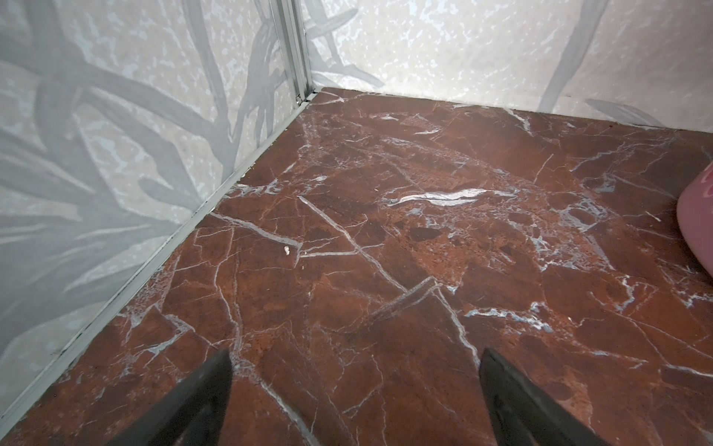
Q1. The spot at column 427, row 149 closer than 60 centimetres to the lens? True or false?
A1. True.

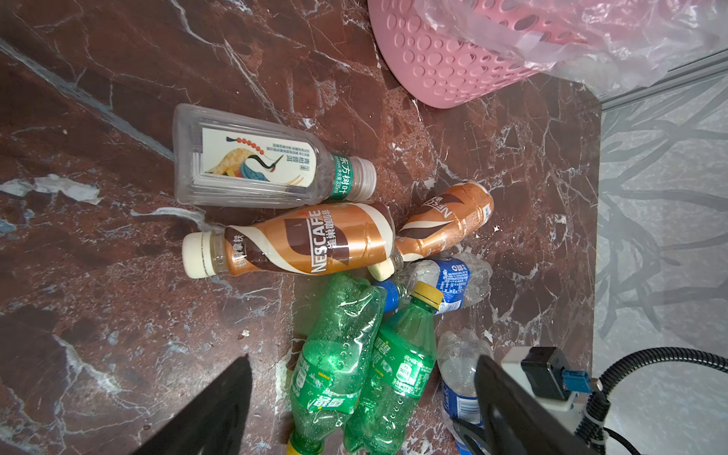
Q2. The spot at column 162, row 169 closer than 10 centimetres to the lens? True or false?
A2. False.

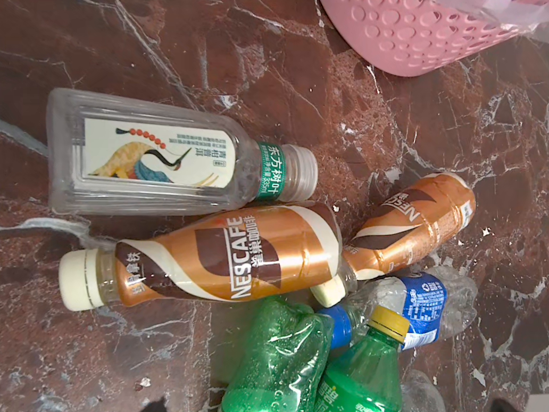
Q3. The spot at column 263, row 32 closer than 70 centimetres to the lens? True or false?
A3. True.

